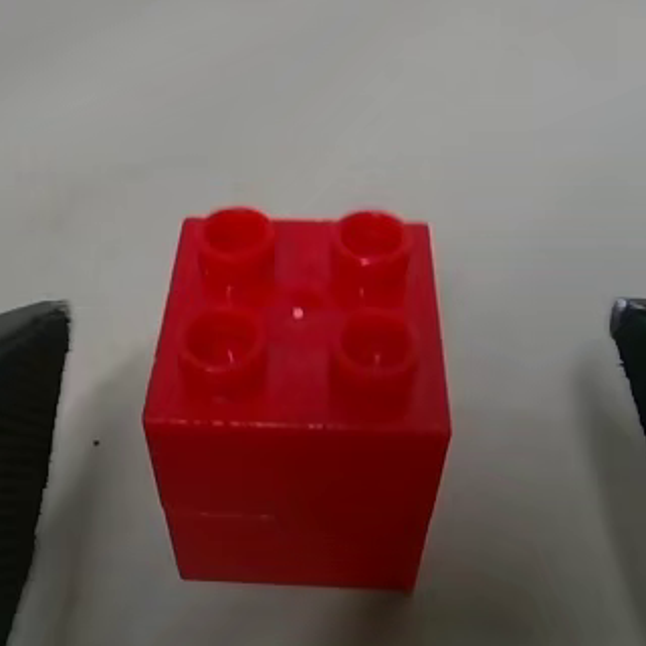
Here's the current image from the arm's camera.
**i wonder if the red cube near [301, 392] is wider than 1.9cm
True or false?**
true

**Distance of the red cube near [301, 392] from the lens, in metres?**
0.083

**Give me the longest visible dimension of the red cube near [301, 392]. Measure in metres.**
0.046

